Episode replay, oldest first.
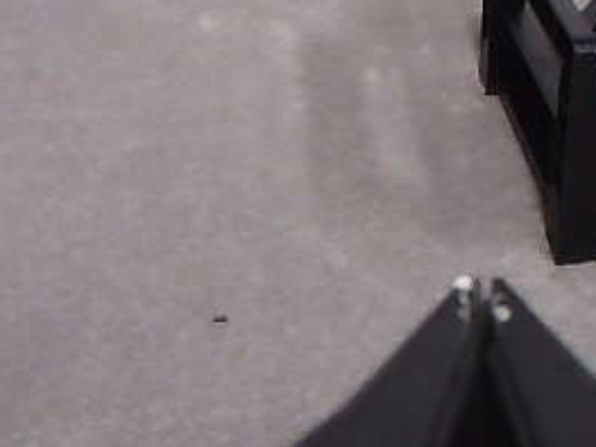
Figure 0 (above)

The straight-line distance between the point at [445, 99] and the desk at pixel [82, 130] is 136 mm.
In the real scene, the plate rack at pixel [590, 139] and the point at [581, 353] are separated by 62 mm, point to point.
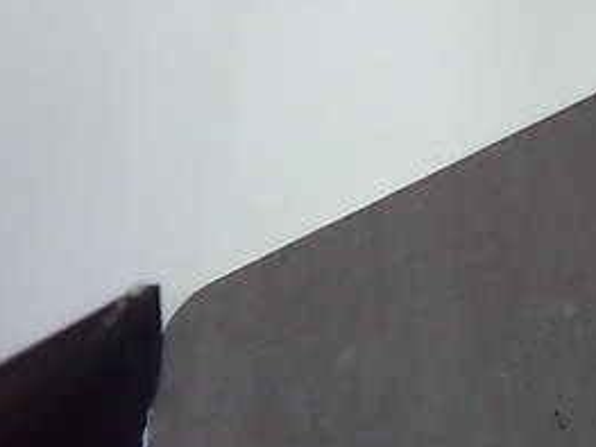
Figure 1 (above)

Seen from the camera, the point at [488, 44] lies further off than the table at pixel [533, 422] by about 116 mm.
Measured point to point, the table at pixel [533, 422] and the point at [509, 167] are 247 mm apart.
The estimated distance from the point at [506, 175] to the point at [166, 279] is 336 mm.
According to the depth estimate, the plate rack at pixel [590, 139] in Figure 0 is 296 mm from the camera.
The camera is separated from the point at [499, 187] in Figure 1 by 864 mm.
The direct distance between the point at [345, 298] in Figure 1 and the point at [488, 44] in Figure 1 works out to 247 mm.
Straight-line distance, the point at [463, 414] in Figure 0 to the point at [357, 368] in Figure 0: 186 mm.
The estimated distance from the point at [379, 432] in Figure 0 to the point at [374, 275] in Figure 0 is 229 mm.
